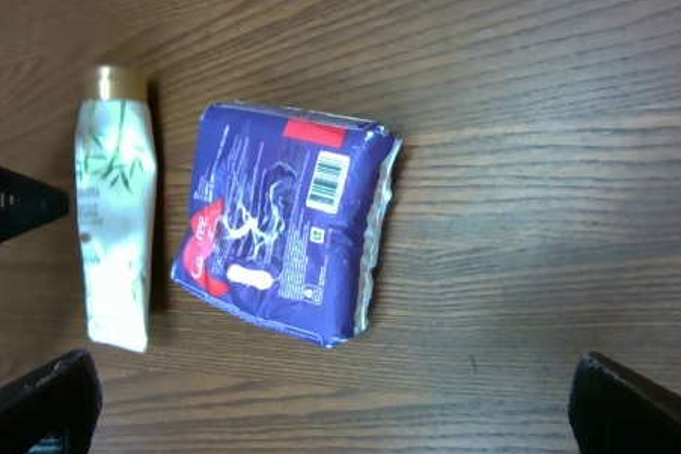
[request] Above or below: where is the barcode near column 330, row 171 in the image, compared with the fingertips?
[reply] above
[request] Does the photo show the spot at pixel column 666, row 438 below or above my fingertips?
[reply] below
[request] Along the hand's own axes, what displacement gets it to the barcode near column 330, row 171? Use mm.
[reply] 2 mm left, 30 mm down and 186 mm forward
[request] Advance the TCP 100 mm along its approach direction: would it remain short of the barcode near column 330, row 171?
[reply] yes
